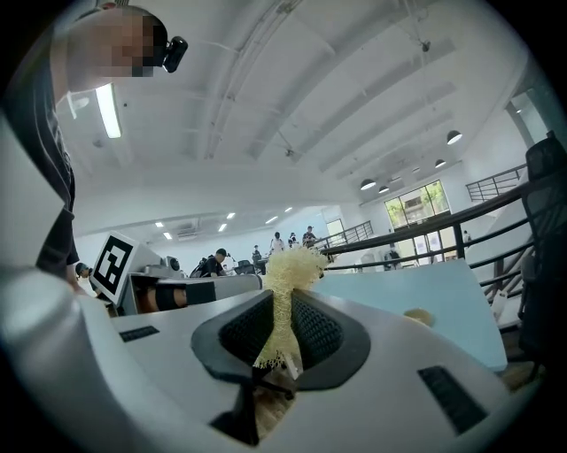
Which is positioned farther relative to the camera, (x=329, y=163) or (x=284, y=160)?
(x=329, y=163)

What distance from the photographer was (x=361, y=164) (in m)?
4.830

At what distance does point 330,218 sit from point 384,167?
12.356 ft

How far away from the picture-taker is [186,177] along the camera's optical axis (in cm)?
236.6

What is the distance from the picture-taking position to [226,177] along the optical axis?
2939 millimetres

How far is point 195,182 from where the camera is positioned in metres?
2.482

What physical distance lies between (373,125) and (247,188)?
13.917 feet

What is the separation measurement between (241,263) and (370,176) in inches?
276.48

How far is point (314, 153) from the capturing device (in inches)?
158.69

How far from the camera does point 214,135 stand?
2068mm

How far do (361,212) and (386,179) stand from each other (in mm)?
2237

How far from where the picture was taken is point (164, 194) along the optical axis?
207.3 cm

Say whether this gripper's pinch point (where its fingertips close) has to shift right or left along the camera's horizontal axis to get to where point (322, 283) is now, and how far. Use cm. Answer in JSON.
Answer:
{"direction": "right", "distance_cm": 38.9}

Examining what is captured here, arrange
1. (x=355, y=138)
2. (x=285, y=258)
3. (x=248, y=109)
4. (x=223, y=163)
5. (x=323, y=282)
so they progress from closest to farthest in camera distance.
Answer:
(x=285, y=258) → (x=323, y=282) → (x=248, y=109) → (x=223, y=163) → (x=355, y=138)

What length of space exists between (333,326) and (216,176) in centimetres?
333.4

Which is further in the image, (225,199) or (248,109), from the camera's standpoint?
(225,199)

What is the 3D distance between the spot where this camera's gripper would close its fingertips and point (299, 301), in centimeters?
2.6

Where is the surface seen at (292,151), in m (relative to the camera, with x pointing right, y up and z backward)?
(0.230, 1.510, -2.529)

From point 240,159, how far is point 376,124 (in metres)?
4.221

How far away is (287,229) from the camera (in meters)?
6.495

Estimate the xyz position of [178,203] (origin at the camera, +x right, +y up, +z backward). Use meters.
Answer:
(-2.042, 0.422, -2.246)

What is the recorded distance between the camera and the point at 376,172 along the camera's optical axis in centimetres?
562.9

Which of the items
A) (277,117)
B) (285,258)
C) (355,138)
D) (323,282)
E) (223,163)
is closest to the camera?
(285,258)

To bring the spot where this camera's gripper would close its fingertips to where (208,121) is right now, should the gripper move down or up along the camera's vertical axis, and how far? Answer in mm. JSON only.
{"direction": "up", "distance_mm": 1794}

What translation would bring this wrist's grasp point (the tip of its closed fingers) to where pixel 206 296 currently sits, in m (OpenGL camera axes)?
(-0.069, -0.020, -0.009)

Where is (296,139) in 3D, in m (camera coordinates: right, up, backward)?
(0.412, 2.404, -3.342)

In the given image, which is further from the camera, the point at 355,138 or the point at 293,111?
the point at 355,138
